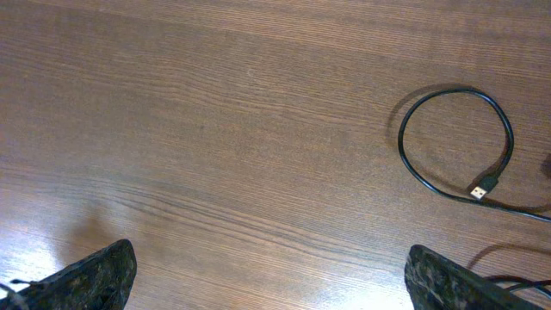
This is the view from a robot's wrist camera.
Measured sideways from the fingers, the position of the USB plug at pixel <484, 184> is 26.0 centimetres to the right.
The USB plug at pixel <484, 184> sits 34.2 centimetres from the camera.
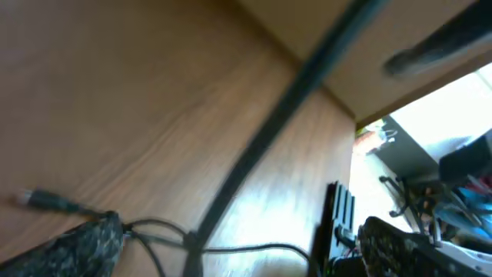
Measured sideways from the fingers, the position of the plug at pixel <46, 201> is 20.7 centimetres to the left.
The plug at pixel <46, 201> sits 25.6 centimetres from the camera.
